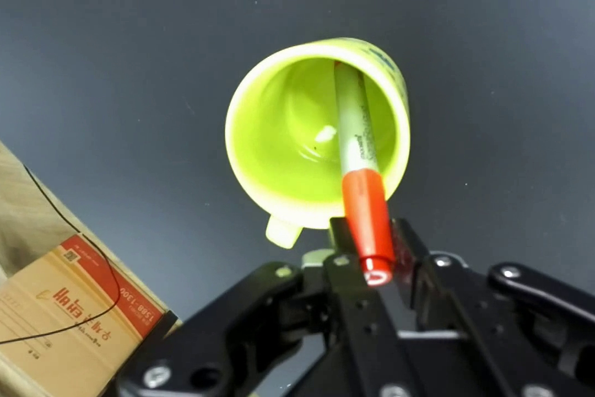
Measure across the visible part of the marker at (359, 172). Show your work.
True size ≈ 1.6 cm
Endpoints: (342, 176), (378, 169)
Size in the image = √((378 - 342)² + (176 - 169)²) = 37 px
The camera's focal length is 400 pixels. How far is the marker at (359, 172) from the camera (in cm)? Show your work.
Distance from the camera = focal length × true size / size in the image = 400 × 1.6 / 37 = 17.3 cm
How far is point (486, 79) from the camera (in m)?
0.241
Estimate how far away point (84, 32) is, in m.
0.290
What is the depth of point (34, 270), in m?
1.208
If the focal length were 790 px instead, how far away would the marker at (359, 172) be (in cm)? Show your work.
Distance from the camera = focal length × true size / size in the image = 790 × 1.6 / 37 = 34.2 cm
